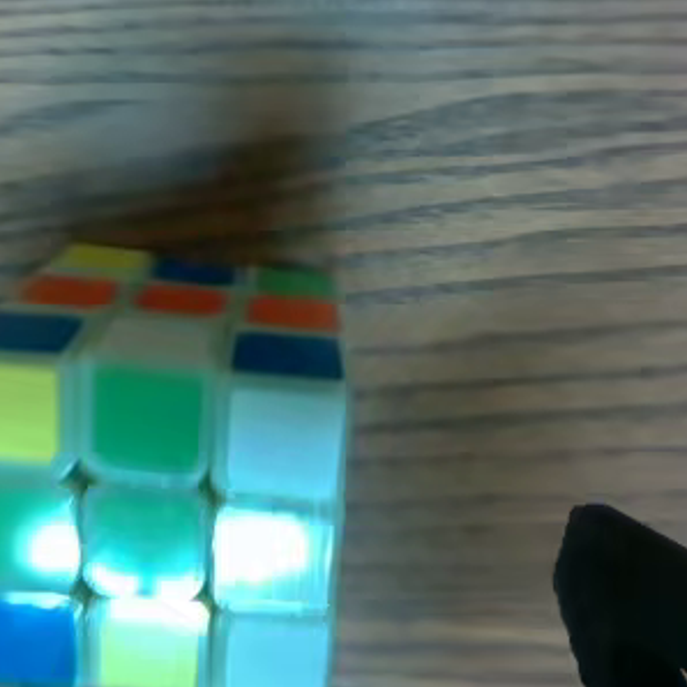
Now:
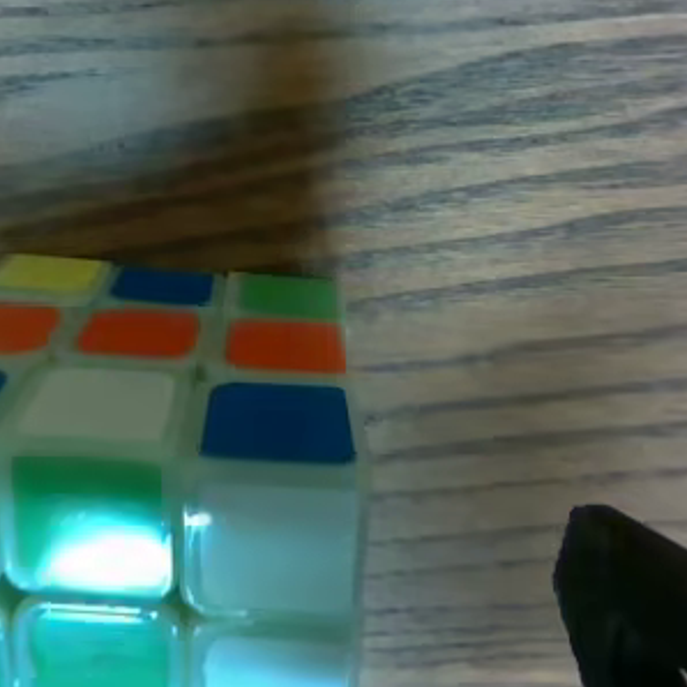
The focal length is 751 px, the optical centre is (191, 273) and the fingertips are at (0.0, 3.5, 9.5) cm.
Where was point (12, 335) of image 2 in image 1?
[83, 296]
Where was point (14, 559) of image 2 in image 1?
[89, 446]
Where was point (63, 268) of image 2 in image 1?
[116, 255]
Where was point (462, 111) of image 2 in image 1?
[438, 144]
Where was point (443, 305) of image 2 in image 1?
[421, 301]
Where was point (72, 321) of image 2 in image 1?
[128, 289]
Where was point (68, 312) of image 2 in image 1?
[123, 284]
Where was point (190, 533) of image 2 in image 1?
[220, 429]
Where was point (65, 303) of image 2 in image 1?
[120, 278]
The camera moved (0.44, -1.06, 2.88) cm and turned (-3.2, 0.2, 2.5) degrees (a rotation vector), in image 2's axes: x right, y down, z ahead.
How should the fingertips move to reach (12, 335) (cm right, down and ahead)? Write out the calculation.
Match in image 1: (83, 296)
Lens distortion: small
Without the rotation = (83, 296) rotated by (3.2, -0.2, -2.5) degrees = (81, 259)
Shift in y = 259 - 335 = -76 px
Pixels from centre = 259 - 273 = -14 px
Depth = (focal length · move down - pixels from centre · move ahead) / shift = (751 · (-1.06) - (-14) · 2.88) / (-76) = (-796.06 - (-40.32)) / (-76) = -755.74 / (-76) = 9.9 cm
Right of the camera = (x - centre x) · depth / focal length = (12 - 191) · 9.9 / 751 = -2.4 cm
Down from the camera = (y - centre y) · depth / focal length = (335 - 273) · 9.9 / 751 = 0.8 cm
From the fingertips = (right, down, depth) - fingertips = (-2.4, 0.8, 9.9) - (0.0, 3.5, 9.5) = (-2.4, -2.7, 0.4) cm
Between the fingers? no
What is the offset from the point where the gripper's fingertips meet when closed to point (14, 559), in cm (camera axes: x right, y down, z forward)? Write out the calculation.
Match in image 1: (89, 446)
Lens distortion: small
Without the rotation = (89, 446) rotated by (3.2, -0.2, -2.5) degrees = (94, 407)
Shift in y = 407 - 559 = -152 px
Pixels from centre = 407 - 273 = 134 px
Depth = (focal length · move down - pixels from centre · move ahead) / shift = (751 · (-1.06) - 134 · 2.88) / (-152) = (-796.06 - 385.92) / (-152) = -1181.98 / (-152) = 7.8 cm
Right of the camera = (x - centre x) · depth / focal length = (14 - 191) · 7.8 / 751 = -1.8 cm
Down from the camera = (y - centre y) · depth / focal length = (559 - 273) · 7.8 / 751 = 3.0 cm
From the fingertips = (right, down, depth) - fingertips = (-1.8, 3.0, 7.8) - (0.0, 3.5, 9.5) = (-1.8, -0.5, -1.7) cm
Between the fingers? maybe
